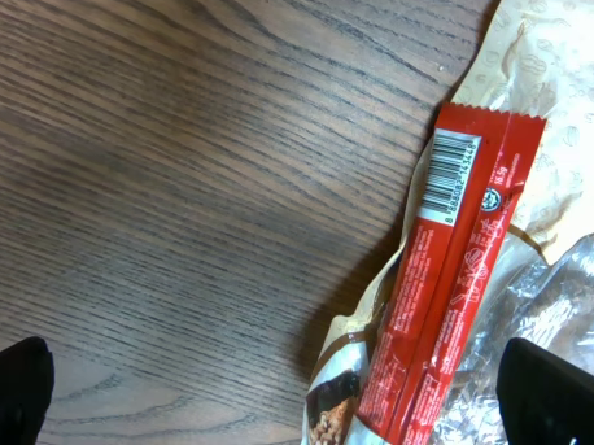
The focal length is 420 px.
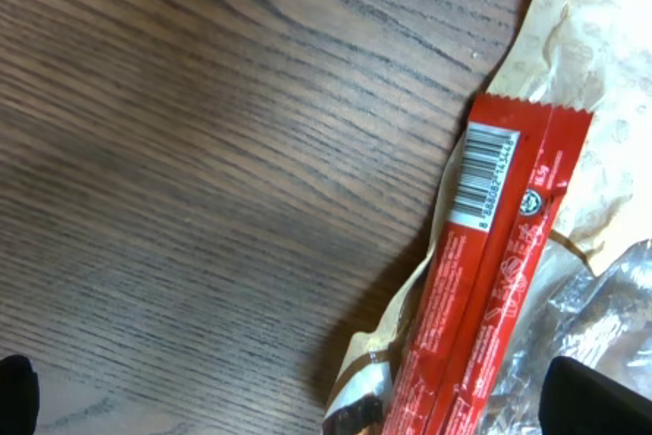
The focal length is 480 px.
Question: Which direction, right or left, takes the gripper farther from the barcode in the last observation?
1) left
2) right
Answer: 1

